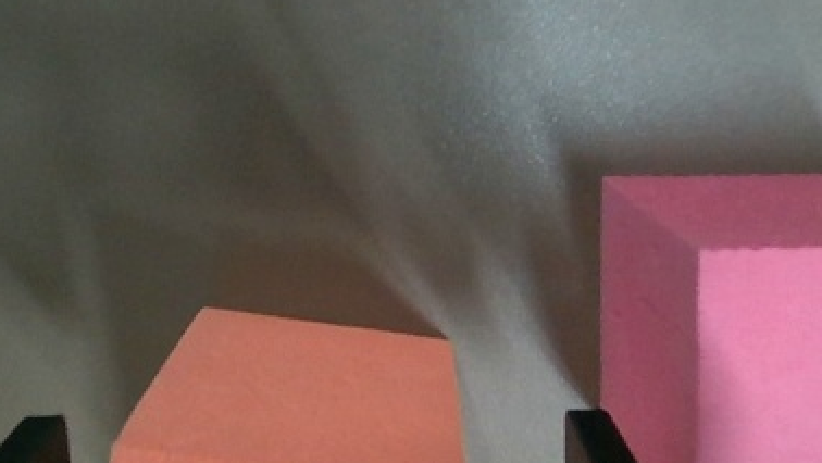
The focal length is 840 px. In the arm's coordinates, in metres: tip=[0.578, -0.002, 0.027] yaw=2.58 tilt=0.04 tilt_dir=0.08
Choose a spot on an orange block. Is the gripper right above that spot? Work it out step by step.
Orange block: pixel (292, 459)
Spot straight below the gripper: (319, 422)
Offset right in the image ~ -0.002 m
Offset up in the image ~ 0.007 m (measured parallel to the ground, though from here the point appears below the landing spot)
Image right, in the arm's axes = (cos(yaw), sin(yaw)) = (cos(2.58), sin(2.58)) = (-0.846, 0.533)
Image up, in the arm's axes = (-sin(yaw), cos(yaw)) = (-0.533, -0.846)
Move = offset right * image right + offset up * image up = -0.002 * (-0.846, 0.533) + 0.007 * (-0.533, -0.846) = (-0.002, -0.007) m
Goal = tip + move = (0.578, -0.002) + (-0.002, -0.007) = (0.576, -0.009) m
Distance to move = sqrt((-0.002)**2 + (-0.007)**2) = 0.007 m
Lined up (within 0.02 m)? 0.007 < 0.02, so yes
